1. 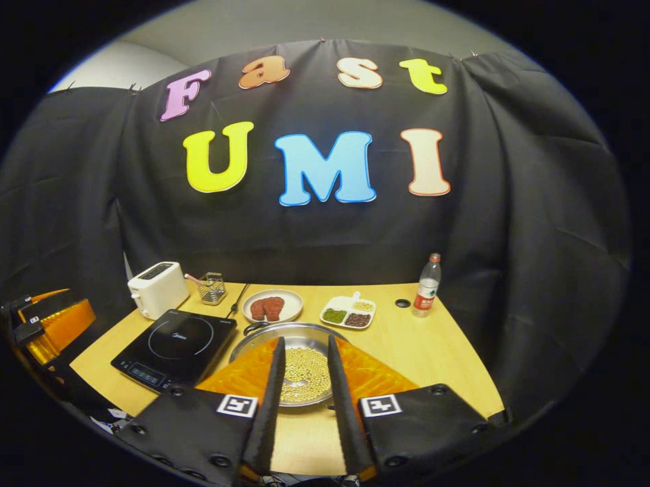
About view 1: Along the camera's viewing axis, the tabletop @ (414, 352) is 45 cm out.
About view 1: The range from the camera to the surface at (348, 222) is 78 cm.
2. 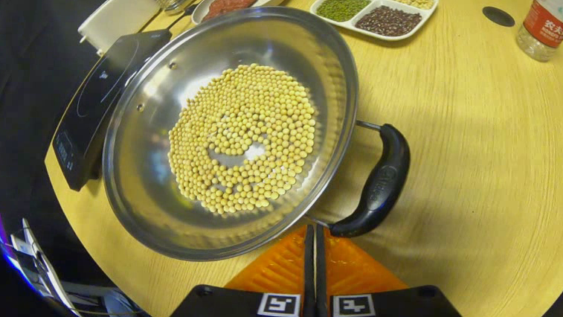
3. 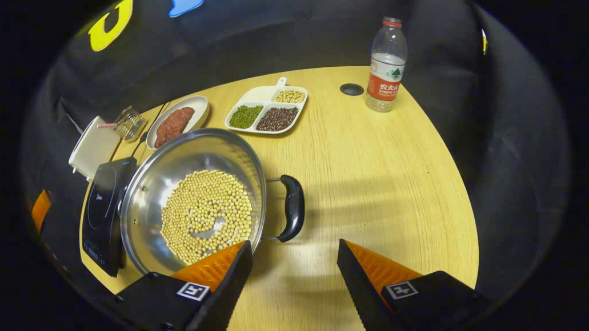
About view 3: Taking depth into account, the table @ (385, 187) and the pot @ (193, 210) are 30 cm apart.
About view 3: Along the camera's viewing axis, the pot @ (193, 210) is 26 cm out.
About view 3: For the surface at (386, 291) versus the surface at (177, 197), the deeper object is the surface at (177, 197).
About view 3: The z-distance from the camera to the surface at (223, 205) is 26 cm.
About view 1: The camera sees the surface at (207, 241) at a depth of 83 cm.
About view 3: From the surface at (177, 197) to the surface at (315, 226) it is 25 cm.
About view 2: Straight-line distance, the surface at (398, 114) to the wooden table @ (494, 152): 10 cm.
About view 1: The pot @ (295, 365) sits 44 cm from the camera.
